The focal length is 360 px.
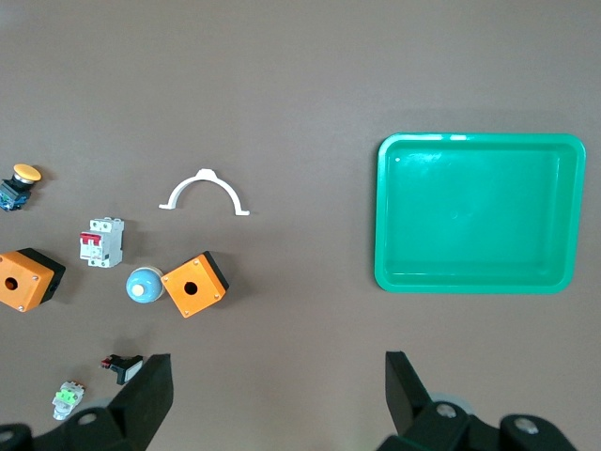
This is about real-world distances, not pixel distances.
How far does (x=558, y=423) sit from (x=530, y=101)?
0.588 metres

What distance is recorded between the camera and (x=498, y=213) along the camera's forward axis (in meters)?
0.621

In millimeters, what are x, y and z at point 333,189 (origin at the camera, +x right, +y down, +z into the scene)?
(53, -64, 622)

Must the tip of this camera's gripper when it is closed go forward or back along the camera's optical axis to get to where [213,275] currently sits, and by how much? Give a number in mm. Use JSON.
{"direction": "forward", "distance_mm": 438}

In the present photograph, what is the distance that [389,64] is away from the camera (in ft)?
1.943

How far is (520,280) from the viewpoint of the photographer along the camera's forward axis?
0.619 meters

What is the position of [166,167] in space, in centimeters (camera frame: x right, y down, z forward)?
(-23.4, -10.2, 62.3)

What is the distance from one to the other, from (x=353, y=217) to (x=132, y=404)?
53.8 cm

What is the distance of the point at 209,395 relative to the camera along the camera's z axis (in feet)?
2.228

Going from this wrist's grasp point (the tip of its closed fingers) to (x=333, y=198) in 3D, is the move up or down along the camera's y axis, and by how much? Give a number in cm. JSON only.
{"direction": "up", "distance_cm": 10.8}

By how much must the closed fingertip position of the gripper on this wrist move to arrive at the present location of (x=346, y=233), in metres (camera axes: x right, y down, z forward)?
(0.088, -0.048, 0.468)

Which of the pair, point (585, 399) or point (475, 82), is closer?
point (475, 82)

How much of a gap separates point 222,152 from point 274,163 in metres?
0.091

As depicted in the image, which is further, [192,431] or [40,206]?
[192,431]

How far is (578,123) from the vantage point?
1.964 feet

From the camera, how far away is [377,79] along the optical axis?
59.6 centimetres

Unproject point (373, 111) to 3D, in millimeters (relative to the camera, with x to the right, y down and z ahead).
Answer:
(117, -192, 603)

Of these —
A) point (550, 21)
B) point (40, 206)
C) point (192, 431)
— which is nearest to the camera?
point (550, 21)

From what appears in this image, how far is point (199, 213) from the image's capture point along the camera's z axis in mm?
632

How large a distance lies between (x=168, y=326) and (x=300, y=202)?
0.332m

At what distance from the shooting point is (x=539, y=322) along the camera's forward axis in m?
0.646

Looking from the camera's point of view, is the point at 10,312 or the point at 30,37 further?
the point at 10,312

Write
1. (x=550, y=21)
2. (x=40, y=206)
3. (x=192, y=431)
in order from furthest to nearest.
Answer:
(x=192, y=431) > (x=40, y=206) > (x=550, y=21)

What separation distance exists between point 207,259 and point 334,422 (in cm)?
39.0

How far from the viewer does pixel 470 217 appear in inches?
24.53

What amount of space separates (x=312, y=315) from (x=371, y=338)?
0.116 m

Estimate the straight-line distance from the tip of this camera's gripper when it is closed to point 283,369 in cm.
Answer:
54.5
